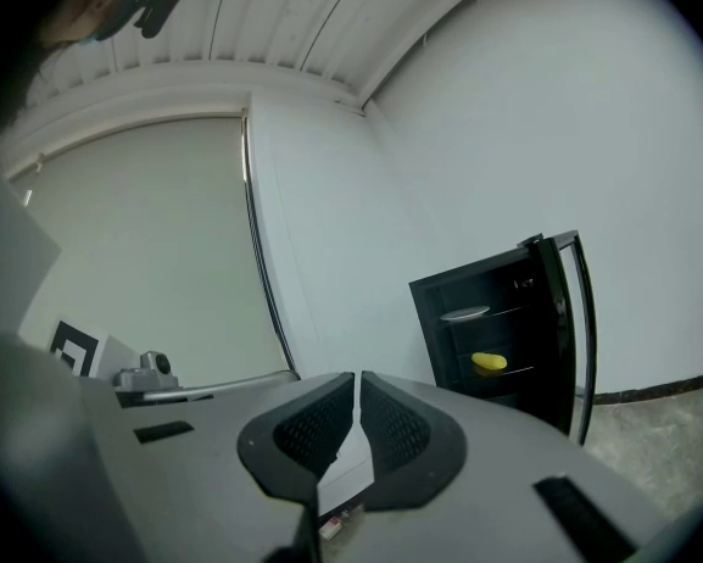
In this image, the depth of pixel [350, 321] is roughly 84.1 cm.
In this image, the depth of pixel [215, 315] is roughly 76.6 cm.
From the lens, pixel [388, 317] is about 94.5 cm away.
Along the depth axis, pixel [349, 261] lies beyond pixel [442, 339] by 36.4 cm.
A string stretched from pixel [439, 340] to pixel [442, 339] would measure 5.6 cm.
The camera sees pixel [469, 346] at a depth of 68.8 cm.
